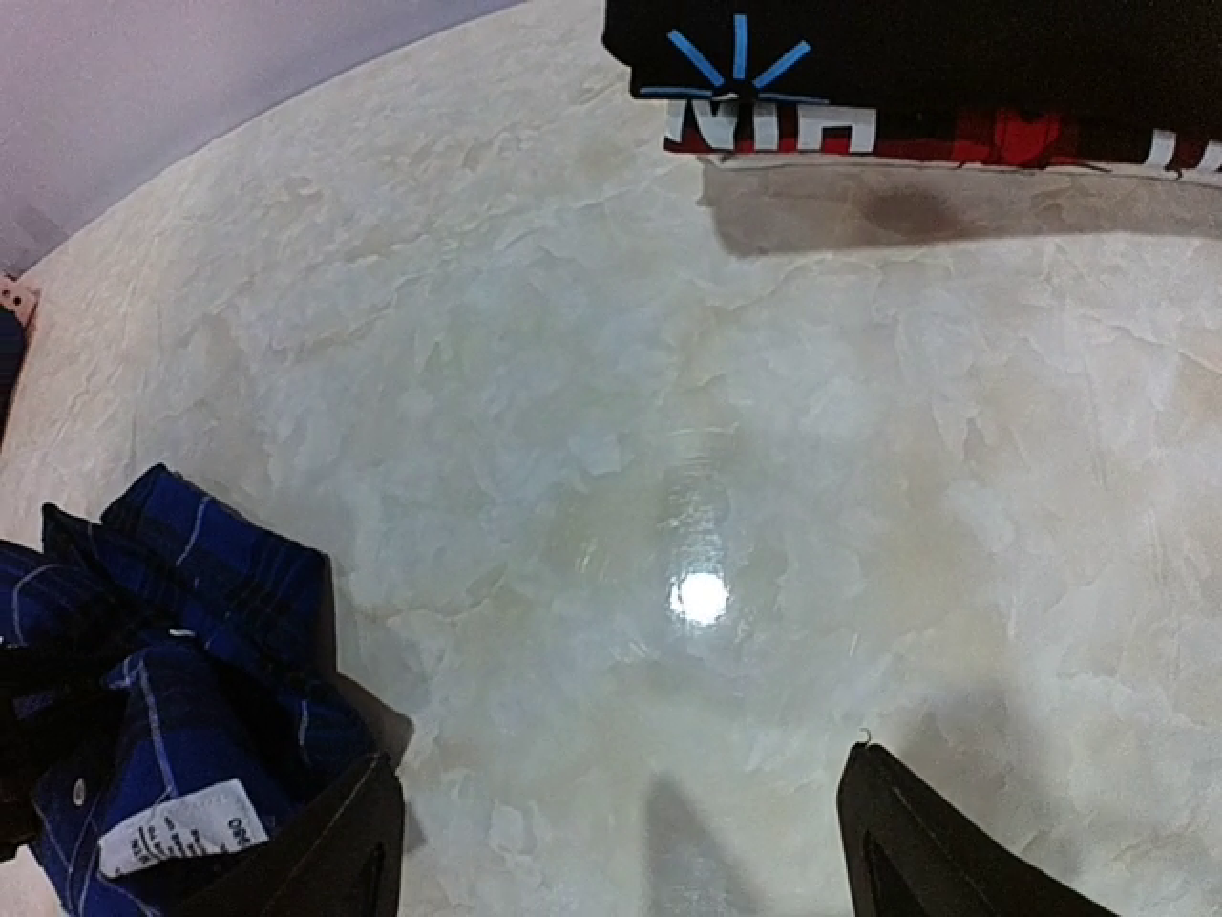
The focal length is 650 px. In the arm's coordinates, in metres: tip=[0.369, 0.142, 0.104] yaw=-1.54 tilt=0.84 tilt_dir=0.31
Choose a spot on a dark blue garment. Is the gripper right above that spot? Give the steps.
Dark blue garment: at (180, 591)
Going straight down, the gripper lands at: (717, 744)
Offset right in the image ≈ -0.211 m
Offset up in the image ≈ 0.049 m
Image right, in the arm's axes = (cos(yaw), sin(yaw)) = (cos(-1.54), sin(-1.54)) = (0.031, -1.000)
Image up, in the arm's axes = (-sin(yaw), cos(yaw)) = (1.000, 0.031)
Move = offset right * image right + offset up * image up = -0.211 * (0.031, -1.000) + 0.049 * (1.000, 0.031) = (0.042, 0.213) m
New position = tip + move = (0.369, 0.142) + (0.042, 0.213) = (0.411, 0.355) m
Length of the move = sqrt(0.042^2 + 0.213^2) = 0.217 m
Lined up (within 0.02 m)? 0.217 >= 0.02, so no
